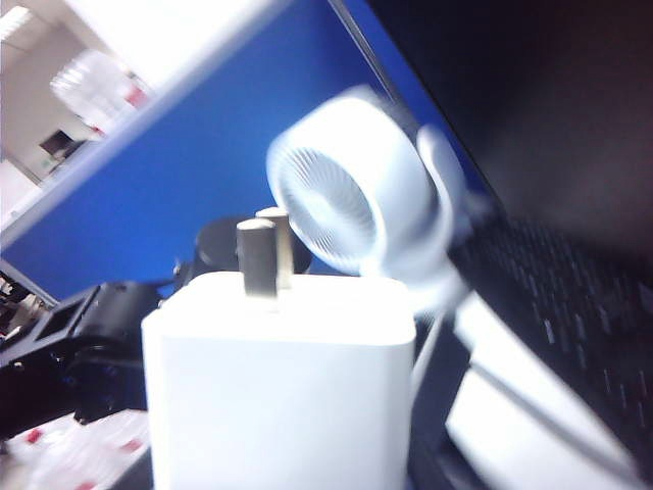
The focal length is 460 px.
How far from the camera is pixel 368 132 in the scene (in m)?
0.532

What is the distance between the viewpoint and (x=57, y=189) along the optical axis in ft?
1.923

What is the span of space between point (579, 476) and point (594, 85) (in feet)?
1.043

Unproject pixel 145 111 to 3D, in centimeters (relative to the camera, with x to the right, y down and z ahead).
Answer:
(-24.0, -16.9, 59.8)

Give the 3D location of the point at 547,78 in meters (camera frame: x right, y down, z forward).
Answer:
(0.116, -0.089, 0.251)

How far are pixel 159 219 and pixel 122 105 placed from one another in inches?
47.03

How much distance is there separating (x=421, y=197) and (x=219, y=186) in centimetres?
28.9

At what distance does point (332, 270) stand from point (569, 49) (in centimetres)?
54.3

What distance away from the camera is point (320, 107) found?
696 mm

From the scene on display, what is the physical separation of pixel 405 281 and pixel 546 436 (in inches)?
10.72

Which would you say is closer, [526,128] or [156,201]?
[526,128]

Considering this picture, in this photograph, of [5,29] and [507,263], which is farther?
[5,29]

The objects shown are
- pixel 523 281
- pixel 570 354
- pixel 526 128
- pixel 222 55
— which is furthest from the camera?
pixel 222 55

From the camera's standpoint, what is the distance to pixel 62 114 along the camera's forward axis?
17.454 feet

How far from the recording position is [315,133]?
536 millimetres

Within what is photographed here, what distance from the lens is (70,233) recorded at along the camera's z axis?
1.979ft

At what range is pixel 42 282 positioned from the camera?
60.4 centimetres

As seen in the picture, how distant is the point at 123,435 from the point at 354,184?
6.003ft

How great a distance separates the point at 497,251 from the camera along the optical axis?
0.569m

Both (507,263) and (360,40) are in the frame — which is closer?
(507,263)

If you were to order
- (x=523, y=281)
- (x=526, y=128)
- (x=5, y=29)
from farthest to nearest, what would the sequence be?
(x=5, y=29), (x=523, y=281), (x=526, y=128)

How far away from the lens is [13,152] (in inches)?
206.61

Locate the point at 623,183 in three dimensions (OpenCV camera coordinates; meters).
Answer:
(0.167, -0.035, 0.267)
